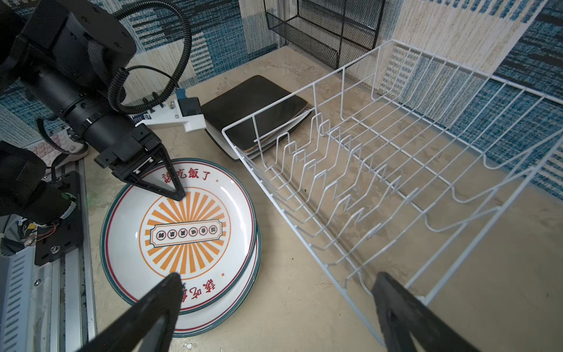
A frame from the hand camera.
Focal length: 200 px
(1) How far away does the spot at pixel <346, 270> sit from the point where this was shot?
a. 88.1 inches
b. 45.3 inches
c. 12.0 inches
d. 23.3 inches
Solution: c
(2) Distance of the spot at pixel <310, 275> relative to the spot at pixel <457, 296>?
a. 4.0 inches
b. 8.0 inches
Solution: b
(3) depth from camera for the spot at pixel <164, 322>
a. 0.4 inches
b. 1.6 inches
c. 0.8 inches
d. 3.2 inches
Solution: d
(4) Say which is nearer to the lens: the spot at pixel <474, 160> or the spot at pixel <457, 296>.
a. the spot at pixel <474, 160>
b. the spot at pixel <457, 296>
Solution: b
(5) Checking: how far is the spot at pixel <192, 141> from my camera right now?
a. 12.5 inches
b. 19.4 inches
Solution: b
(6) I'd like the distance from the camera to the spot at pixel <310, 275>.
a. 12.0 inches
b. 25.8 inches
Solution: a
(7) How far are the spot at pixel <192, 141> and the spot at pixel <346, 270> from each other?
a. 31.9 inches
b. 60.7 inches
c. 16.8 inches
Solution: c
